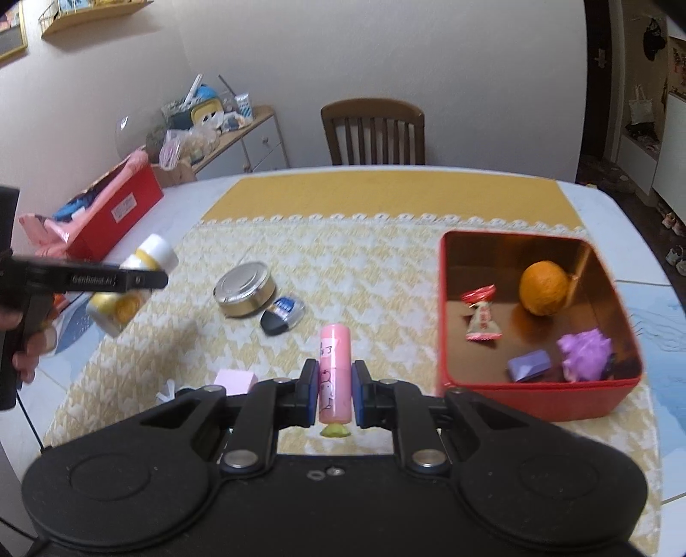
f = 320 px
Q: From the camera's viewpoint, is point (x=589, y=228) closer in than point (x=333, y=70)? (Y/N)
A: Y.
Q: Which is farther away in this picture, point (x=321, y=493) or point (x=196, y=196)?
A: Point (x=196, y=196).
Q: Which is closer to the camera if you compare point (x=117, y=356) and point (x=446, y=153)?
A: Point (x=117, y=356).
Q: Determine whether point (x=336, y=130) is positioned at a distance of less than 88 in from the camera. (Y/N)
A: Y.
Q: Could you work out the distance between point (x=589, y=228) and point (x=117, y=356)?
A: ~28.5 in.
